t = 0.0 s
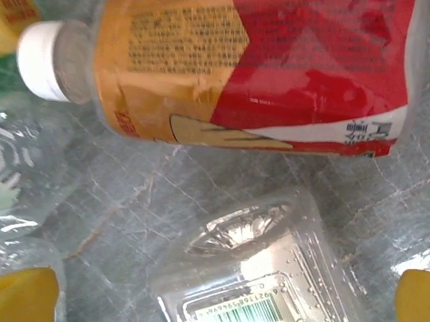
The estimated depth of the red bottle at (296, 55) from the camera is 0.089 m.
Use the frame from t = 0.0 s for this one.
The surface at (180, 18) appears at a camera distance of 0.098 m.
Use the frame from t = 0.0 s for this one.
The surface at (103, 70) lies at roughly 0.106 m from the camera.
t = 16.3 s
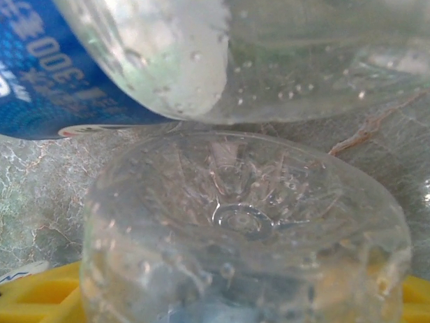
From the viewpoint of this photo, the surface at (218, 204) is 0.078 m away.
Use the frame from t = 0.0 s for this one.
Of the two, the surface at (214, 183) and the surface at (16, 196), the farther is the surface at (214, 183).
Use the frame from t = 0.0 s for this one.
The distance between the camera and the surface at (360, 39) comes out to 0.085 m.
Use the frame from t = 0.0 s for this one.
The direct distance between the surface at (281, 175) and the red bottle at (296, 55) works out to 0.072 m.
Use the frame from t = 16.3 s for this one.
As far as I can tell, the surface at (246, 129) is 0.086 m from the camera.
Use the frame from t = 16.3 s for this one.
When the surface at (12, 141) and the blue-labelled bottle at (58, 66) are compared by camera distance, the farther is the surface at (12, 141).
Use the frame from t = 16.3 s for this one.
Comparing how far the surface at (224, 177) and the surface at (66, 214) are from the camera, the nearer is the surface at (224, 177).
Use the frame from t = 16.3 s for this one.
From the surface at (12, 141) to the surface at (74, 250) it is 0.057 m.
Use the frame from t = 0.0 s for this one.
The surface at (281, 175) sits 0.153 m from the camera.
